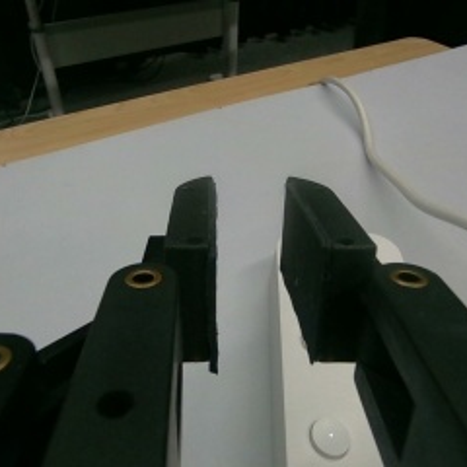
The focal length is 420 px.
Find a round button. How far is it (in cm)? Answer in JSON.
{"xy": [329, 432], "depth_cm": 16.1}
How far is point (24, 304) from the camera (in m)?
0.244
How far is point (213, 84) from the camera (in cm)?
50.1
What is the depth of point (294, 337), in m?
0.195
